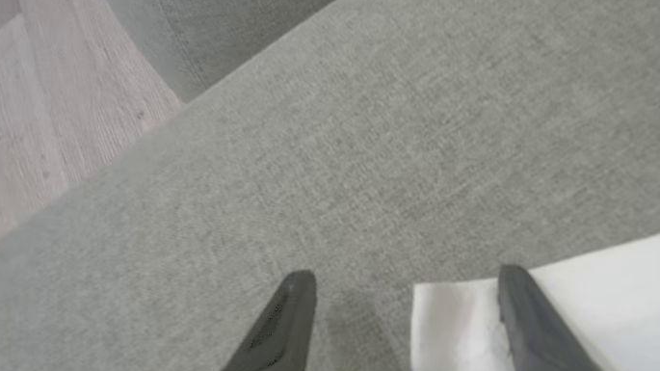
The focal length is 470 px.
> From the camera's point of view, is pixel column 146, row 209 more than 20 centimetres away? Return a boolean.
False
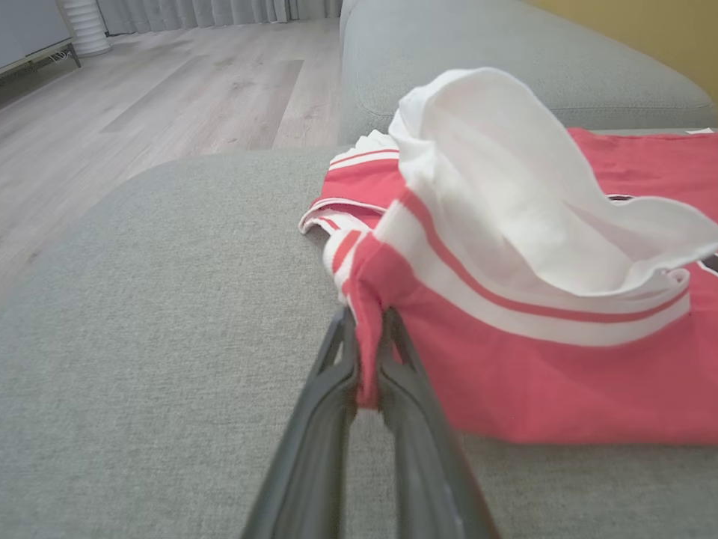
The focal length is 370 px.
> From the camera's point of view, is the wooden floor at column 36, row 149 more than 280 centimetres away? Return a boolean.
False
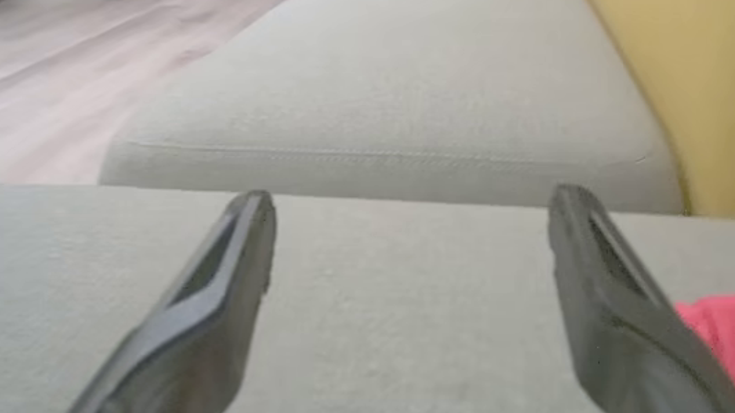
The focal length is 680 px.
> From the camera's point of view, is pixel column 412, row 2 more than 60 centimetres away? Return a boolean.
True
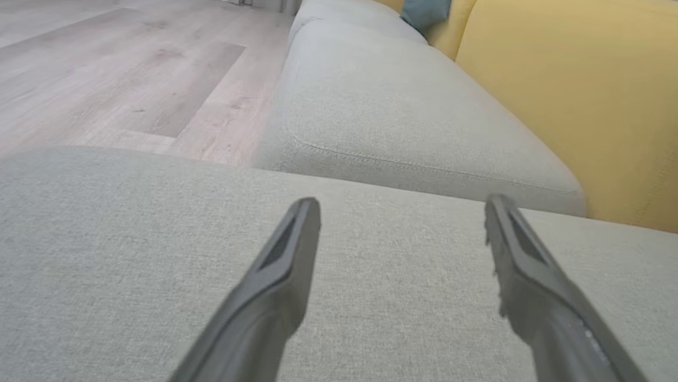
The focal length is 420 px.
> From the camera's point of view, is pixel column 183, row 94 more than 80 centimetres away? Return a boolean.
True
